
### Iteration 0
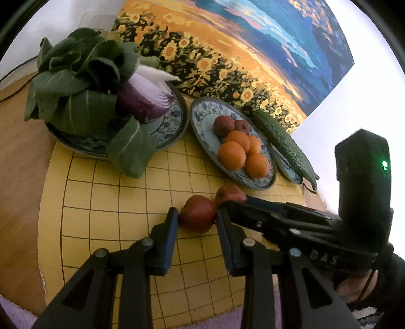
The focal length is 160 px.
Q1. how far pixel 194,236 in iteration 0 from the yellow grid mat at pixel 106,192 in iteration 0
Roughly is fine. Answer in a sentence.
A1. I get 0.09 metres.


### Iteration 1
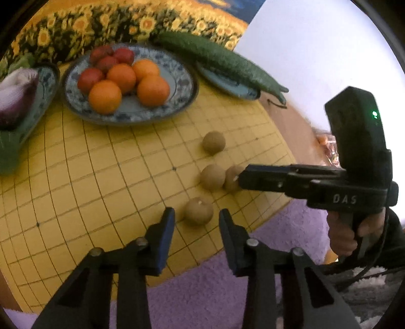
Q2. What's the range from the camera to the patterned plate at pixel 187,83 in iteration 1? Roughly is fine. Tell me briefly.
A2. Around 0.18 metres.

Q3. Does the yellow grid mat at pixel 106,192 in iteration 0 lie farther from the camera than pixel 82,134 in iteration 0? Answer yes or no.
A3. Yes

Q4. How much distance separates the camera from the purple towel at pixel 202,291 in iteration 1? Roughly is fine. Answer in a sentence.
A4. I'd estimate 0.11 metres.

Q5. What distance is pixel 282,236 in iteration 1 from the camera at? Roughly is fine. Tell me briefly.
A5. Roughly 0.17 metres.

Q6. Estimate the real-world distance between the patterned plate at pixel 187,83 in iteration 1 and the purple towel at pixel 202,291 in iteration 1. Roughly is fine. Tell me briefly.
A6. approx 0.23 metres

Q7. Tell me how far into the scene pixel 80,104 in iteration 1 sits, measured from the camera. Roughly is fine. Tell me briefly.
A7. Around 0.11 metres.

